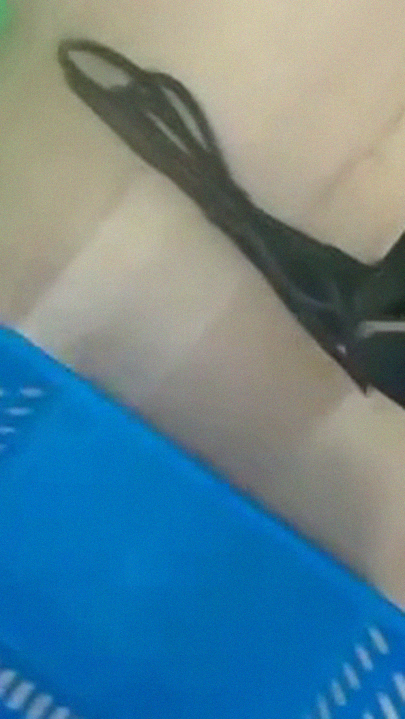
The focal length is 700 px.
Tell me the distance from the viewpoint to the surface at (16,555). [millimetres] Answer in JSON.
{"result_mm": 230}
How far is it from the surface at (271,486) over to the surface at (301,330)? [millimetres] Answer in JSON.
{"result_mm": 51}
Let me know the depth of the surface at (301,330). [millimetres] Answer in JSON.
{"result_mm": 219}
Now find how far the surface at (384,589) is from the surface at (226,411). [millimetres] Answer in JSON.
{"result_mm": 79}
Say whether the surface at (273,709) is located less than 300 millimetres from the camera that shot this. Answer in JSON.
{"result": true}
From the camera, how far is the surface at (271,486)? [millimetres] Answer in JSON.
{"result_mm": 223}
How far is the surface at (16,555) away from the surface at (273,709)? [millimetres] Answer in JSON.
{"result_mm": 98}
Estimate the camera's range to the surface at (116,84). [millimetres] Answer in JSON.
{"result_mm": 220}
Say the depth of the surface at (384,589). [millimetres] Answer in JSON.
{"result_mm": 222}
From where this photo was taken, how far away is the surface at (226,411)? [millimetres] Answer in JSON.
{"result_mm": 223}
